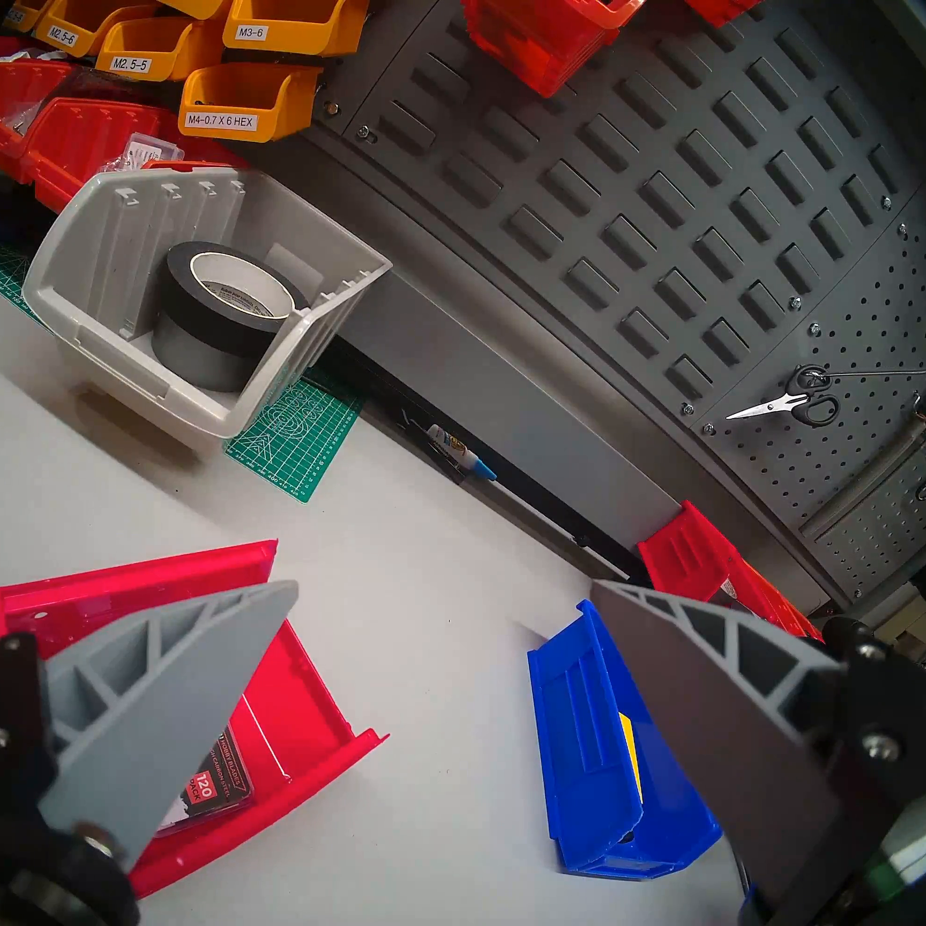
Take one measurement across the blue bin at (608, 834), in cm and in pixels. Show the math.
Real size ≈ 19.7 cm
Edges: (531, 651), (659, 876)
Size in the image = sqrt((659 - 531)^2 + (876 - 651)^2) = 259 px
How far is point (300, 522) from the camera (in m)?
0.34
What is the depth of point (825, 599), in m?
0.61
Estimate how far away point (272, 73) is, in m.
0.32
